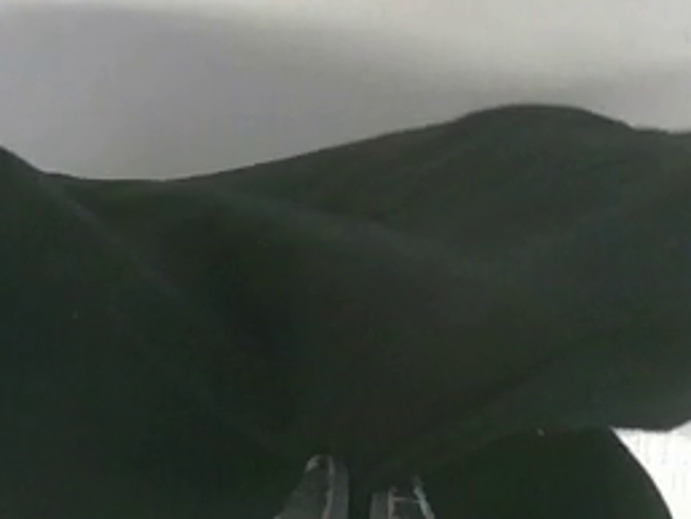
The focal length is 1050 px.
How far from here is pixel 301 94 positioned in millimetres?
464

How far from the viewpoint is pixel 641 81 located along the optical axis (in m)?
0.41

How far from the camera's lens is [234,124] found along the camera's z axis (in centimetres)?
47.9

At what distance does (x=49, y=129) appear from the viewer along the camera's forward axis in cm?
51.9

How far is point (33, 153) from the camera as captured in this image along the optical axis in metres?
0.53

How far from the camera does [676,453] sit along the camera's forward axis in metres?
0.41

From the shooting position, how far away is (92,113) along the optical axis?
508mm

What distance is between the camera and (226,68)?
47.7 centimetres

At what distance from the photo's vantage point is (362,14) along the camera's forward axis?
450mm
